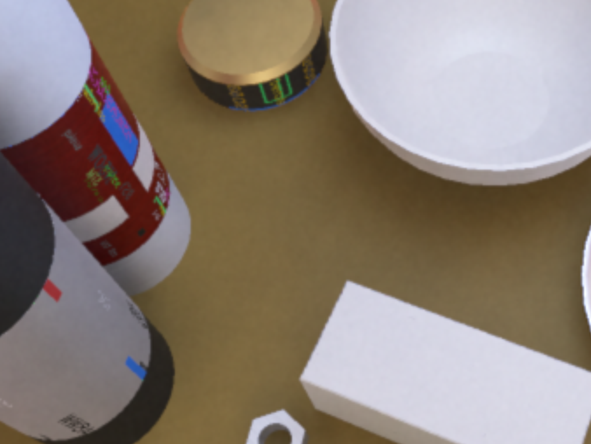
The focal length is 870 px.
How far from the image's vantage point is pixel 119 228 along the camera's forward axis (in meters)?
0.42

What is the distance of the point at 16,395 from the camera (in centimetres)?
34.8

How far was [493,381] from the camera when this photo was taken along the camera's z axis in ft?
1.22

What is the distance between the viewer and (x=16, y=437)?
1.484 ft

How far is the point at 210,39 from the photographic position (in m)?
0.51
